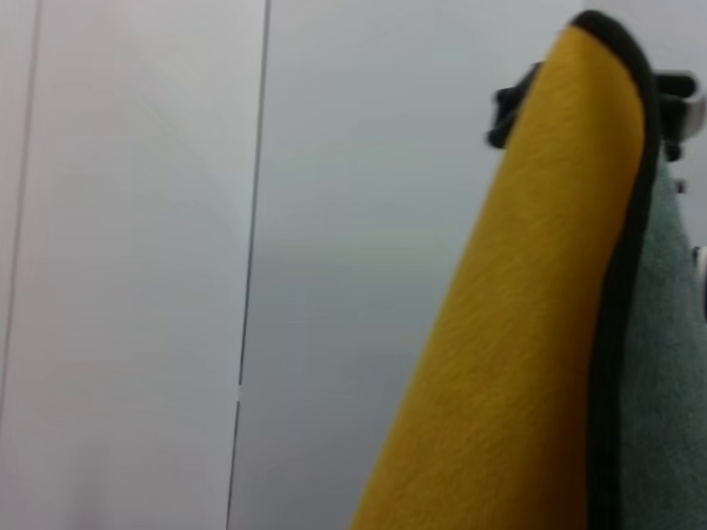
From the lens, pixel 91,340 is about 63.2 centimeters away.
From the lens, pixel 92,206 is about 63.4 centimeters away.
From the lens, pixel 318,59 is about 88.4 centimeters away.
